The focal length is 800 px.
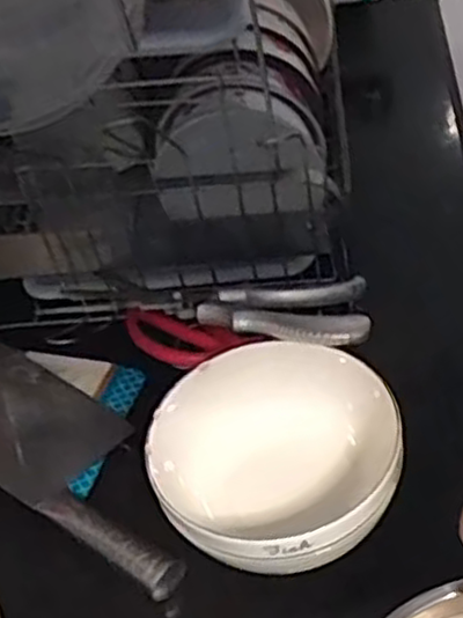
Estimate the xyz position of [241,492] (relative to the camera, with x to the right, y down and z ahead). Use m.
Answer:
(0.005, 0.122, 0.530)

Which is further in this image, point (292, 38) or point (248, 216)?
point (292, 38)

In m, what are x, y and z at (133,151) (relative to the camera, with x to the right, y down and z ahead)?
(-0.061, -0.098, 0.578)

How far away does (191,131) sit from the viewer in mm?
582

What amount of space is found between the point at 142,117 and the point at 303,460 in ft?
0.790

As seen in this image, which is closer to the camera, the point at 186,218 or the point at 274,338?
the point at 274,338

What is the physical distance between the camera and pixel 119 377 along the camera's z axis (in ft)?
2.183

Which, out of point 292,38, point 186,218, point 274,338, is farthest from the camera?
point 292,38

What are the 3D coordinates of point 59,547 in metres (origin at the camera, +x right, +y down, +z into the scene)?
(-0.120, 0.167, 0.561)

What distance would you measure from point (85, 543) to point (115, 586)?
39 millimetres

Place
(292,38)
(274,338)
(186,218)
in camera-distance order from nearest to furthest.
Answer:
(274,338) < (186,218) < (292,38)

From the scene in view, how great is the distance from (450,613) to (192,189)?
1.118 feet

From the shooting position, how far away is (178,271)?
0.665 metres

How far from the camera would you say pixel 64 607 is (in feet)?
1.743

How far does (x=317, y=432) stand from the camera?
54.1 centimetres

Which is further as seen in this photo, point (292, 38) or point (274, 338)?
point (292, 38)

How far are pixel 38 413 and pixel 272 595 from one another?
0.239 m

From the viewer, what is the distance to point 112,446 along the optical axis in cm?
61.3

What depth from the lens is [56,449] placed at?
0.623 meters

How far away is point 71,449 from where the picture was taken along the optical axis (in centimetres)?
62.3

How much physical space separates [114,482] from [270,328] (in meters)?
0.165

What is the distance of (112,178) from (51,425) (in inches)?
7.43

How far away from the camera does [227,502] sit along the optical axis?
20.76 inches
